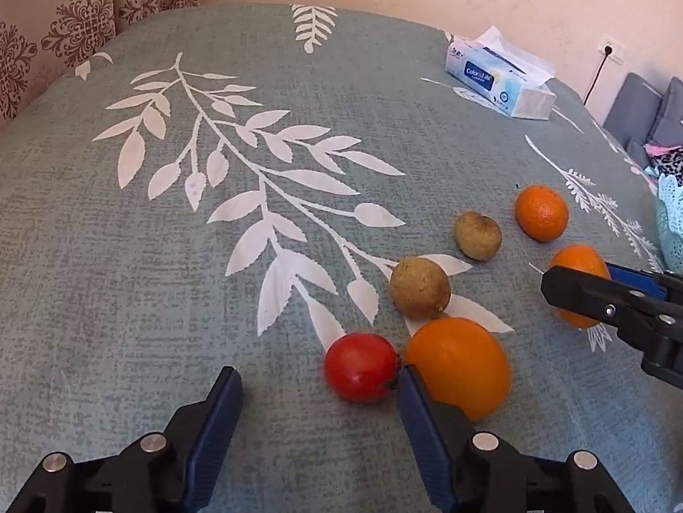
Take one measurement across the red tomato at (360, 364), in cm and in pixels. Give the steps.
Actual span ≈ 2.6 cm
Edges: (348, 402), (371, 333)
Span in the image = √((371 − 348)² + (402 − 333)²) = 73 px
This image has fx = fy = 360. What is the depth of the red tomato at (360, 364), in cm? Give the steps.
Depth = focal length × actual span / span in the image = 360 × 2.6 / 73 = 12.8 cm
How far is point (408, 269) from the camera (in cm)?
14.6
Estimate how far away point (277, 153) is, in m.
0.216
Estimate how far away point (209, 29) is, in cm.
34.7
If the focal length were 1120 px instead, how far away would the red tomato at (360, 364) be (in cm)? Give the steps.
Depth = focal length × actual span / span in the image = 1120 × 2.6 / 73 = 39.9 cm
